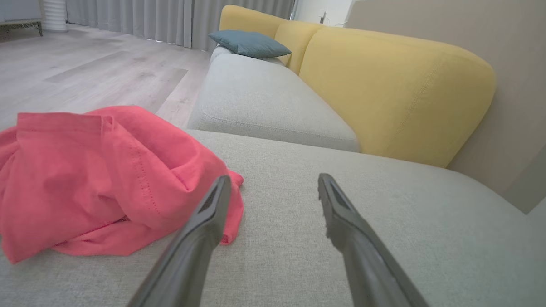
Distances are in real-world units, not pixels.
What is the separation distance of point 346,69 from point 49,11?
319.3 centimetres

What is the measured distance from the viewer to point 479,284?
26.9 centimetres

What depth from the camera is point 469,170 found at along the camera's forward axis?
0.740m

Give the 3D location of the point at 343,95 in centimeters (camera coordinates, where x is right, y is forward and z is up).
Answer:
(31.4, 98.8, 25.7)

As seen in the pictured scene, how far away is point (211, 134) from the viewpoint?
0.462 meters

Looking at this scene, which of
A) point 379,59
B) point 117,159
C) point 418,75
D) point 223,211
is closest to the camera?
point 223,211

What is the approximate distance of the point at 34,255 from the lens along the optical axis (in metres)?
0.181

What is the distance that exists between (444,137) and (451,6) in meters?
0.610

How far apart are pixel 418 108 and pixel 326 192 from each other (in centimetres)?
70.3

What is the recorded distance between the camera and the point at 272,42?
5.665 feet

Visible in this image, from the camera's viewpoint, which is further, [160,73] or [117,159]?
[160,73]

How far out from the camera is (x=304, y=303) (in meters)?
0.204

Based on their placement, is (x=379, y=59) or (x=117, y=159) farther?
(x=379, y=59)

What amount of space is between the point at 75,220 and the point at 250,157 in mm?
254

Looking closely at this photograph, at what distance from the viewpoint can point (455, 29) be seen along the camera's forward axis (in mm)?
862

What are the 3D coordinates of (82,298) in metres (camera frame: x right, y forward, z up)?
(-0.155, 0.166, -0.117)

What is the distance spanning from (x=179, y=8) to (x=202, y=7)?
325mm

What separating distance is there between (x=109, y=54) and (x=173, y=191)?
103.90 inches

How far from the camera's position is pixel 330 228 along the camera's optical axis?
8.4cm

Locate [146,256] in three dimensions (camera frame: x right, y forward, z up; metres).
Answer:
(-0.121, 0.205, -0.099)

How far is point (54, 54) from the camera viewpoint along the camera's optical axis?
173.8 cm

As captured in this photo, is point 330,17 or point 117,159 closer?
point 117,159

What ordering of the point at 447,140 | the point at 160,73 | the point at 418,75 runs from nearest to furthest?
the point at 418,75 → the point at 447,140 → the point at 160,73
